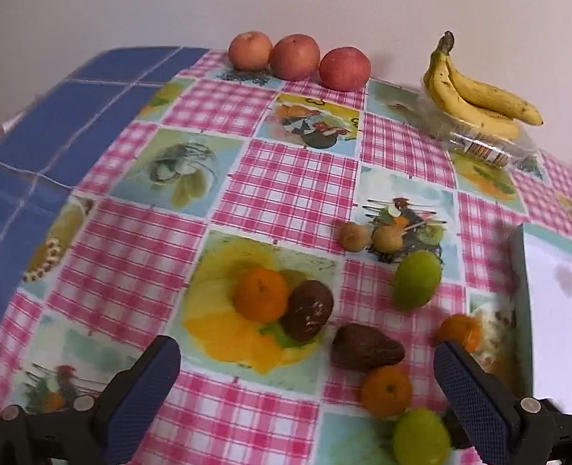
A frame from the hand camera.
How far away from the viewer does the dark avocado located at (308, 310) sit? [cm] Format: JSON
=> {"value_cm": 20.0}
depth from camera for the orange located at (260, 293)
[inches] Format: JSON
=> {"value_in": 8.0}
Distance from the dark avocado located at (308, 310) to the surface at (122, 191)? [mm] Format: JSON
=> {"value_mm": 223}
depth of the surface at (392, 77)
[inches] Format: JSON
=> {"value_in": 18.6}
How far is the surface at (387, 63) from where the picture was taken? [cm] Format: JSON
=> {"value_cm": 45.3}
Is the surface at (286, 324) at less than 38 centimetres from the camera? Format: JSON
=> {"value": true}
